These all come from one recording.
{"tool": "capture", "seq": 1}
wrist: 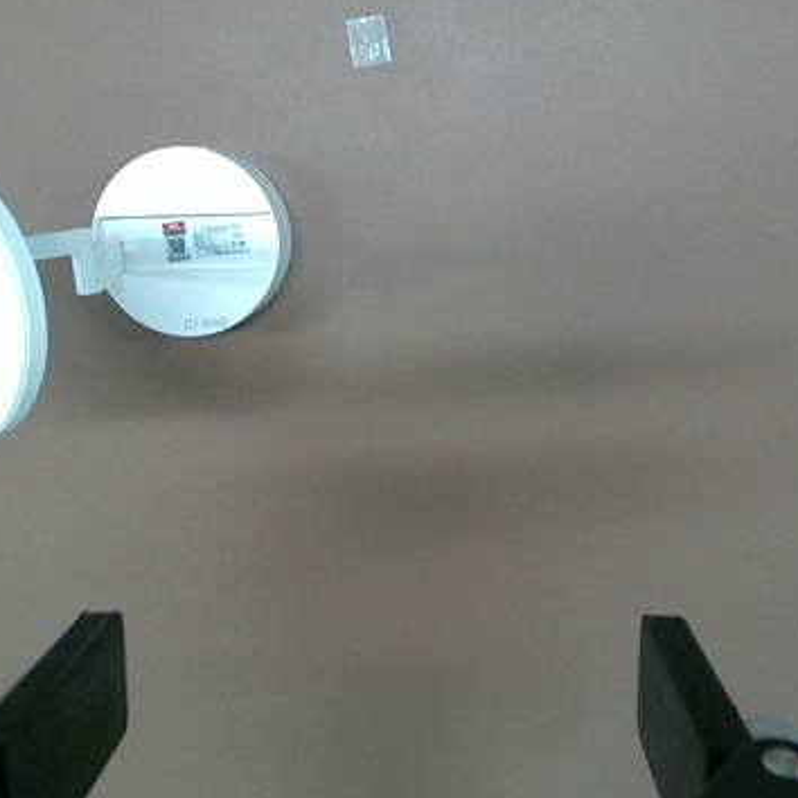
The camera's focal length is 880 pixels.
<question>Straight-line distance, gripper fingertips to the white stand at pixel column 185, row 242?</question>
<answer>roughly 41.8 cm</answer>
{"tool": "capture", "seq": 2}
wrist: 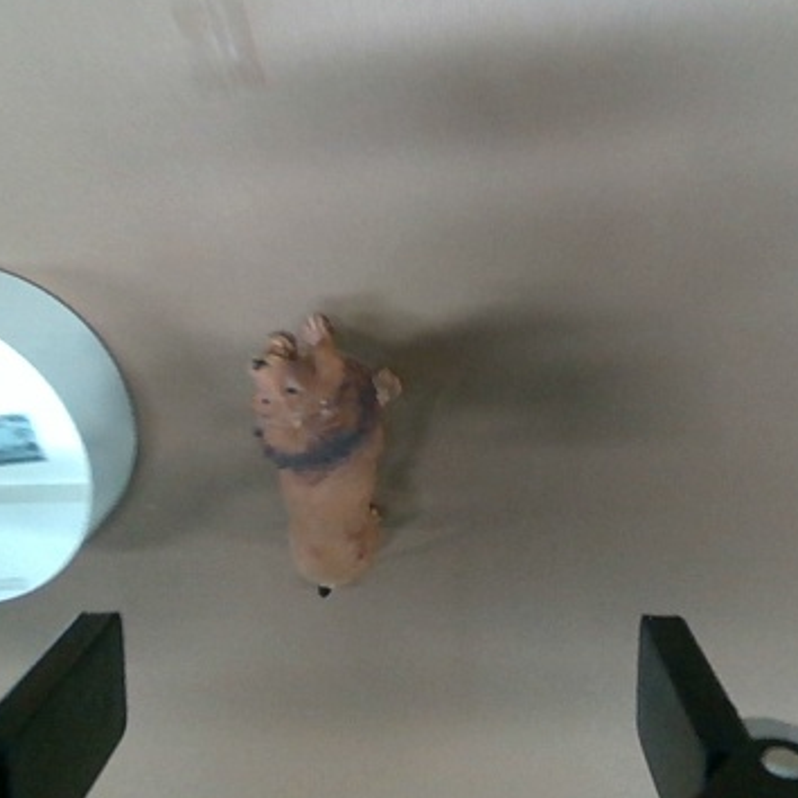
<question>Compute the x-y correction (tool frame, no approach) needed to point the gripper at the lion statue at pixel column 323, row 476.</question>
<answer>2.2 cm left and 0.7 cm up</answer>
